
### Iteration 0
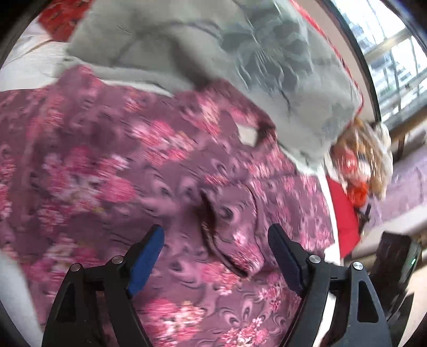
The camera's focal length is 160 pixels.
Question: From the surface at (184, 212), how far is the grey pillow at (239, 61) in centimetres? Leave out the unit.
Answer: 24

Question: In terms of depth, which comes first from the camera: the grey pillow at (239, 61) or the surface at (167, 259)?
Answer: surface at (167, 259)

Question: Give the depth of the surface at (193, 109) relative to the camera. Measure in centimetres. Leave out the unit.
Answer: 19

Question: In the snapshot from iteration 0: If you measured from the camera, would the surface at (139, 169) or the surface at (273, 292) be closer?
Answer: surface at (139, 169)

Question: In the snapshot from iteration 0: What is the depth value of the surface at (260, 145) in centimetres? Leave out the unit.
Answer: 25


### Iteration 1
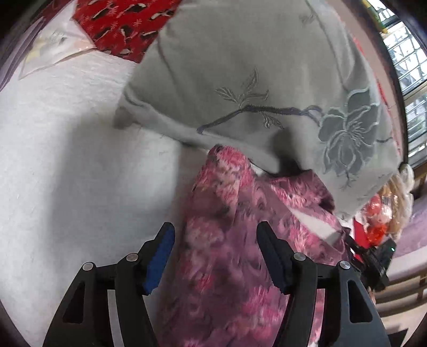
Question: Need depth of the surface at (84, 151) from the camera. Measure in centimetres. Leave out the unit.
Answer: 10

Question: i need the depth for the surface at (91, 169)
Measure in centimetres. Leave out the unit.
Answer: 10

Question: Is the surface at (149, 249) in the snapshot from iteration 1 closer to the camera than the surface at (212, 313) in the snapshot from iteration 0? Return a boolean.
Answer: True


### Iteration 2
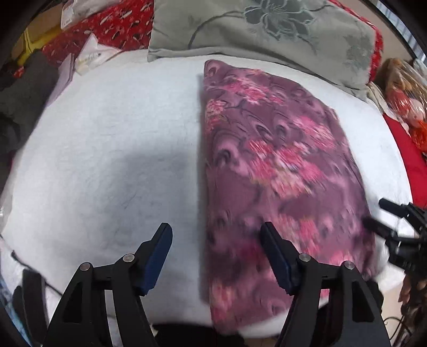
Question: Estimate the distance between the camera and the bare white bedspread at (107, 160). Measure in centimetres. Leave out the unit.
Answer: 18

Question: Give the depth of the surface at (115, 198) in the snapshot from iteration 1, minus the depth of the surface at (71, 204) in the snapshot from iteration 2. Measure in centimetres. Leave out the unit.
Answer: -5

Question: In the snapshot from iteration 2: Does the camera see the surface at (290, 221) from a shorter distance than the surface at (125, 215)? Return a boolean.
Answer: True

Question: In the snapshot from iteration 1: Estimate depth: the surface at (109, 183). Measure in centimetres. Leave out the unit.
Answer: 11

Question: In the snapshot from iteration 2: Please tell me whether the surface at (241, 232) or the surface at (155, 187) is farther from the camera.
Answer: surface at (155, 187)

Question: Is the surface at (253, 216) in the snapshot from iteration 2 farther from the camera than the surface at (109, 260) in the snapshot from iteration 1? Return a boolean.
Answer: True

